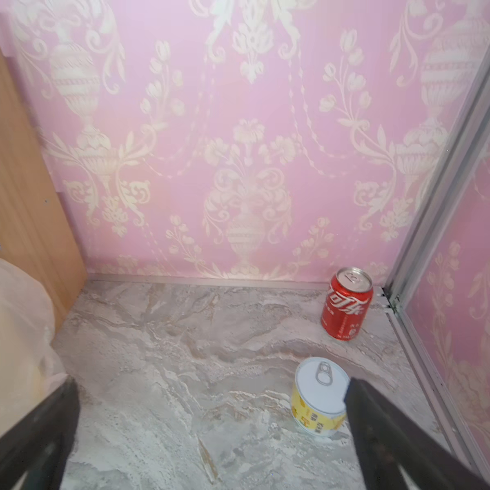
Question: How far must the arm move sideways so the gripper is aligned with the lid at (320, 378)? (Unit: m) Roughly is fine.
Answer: Right by 0.15 metres

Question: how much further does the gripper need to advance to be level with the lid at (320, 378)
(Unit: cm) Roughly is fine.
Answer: About 20 centimetres

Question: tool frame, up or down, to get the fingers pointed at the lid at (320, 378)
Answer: Down

